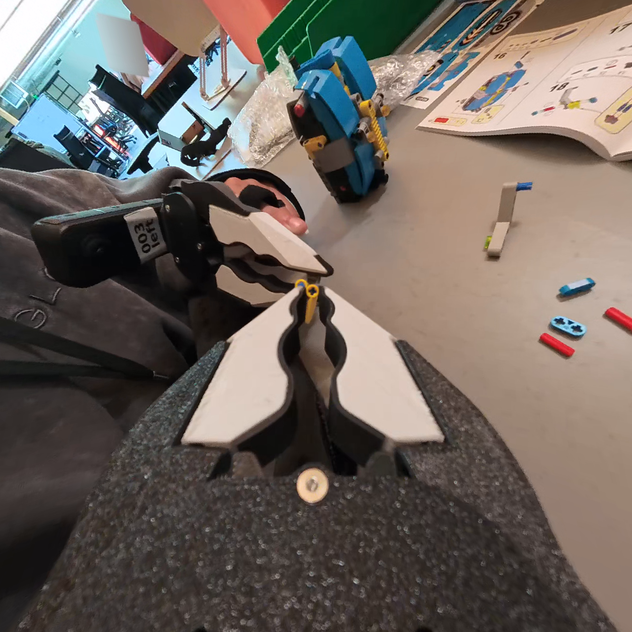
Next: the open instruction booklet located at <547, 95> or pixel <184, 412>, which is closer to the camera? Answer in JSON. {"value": "pixel <184, 412>"}
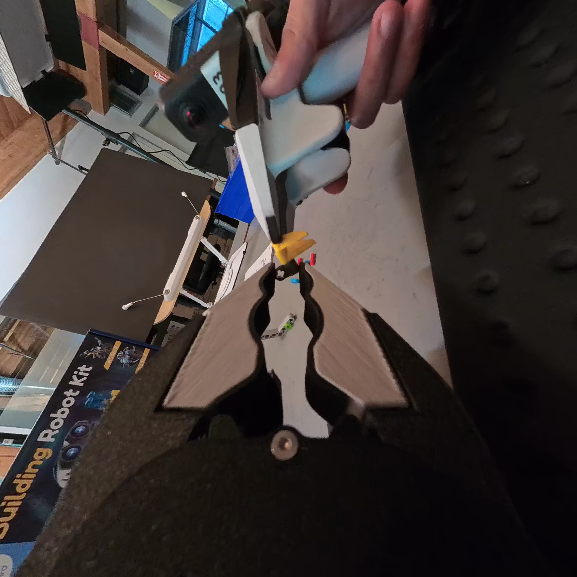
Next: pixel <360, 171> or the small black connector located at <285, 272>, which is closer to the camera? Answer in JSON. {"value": "small black connector located at <285, 272>"}
